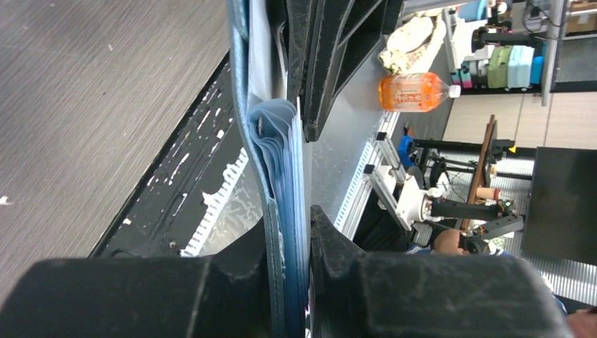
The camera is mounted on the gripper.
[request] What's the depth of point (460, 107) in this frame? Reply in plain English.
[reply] It's 5.003 metres away.
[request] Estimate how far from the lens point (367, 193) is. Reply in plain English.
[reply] Its depth is about 0.888 metres.
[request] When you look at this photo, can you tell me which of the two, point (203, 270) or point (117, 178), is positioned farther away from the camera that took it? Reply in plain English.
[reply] That's point (117, 178).
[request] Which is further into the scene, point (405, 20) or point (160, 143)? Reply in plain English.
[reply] That's point (405, 20).
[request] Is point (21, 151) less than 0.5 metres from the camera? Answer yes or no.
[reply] yes
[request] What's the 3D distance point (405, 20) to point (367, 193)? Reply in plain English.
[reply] Roughly 0.496 metres in a straight line.
